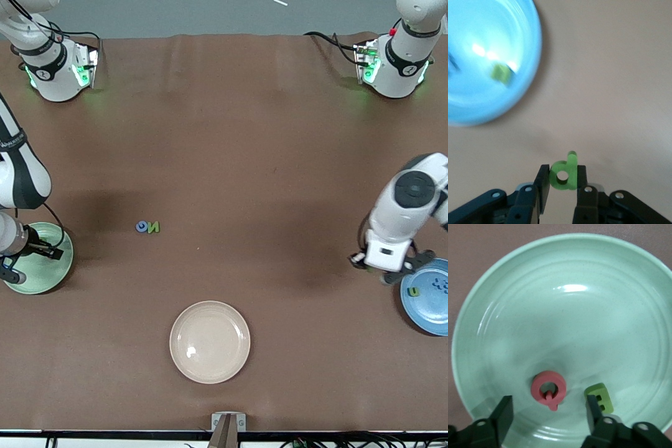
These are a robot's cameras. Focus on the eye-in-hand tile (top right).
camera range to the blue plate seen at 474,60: 0.24 m
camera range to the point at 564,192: 0.23 m
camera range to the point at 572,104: 0.23 m
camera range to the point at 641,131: 0.22 m
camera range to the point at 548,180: 0.15 m
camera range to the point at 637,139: 0.22 m
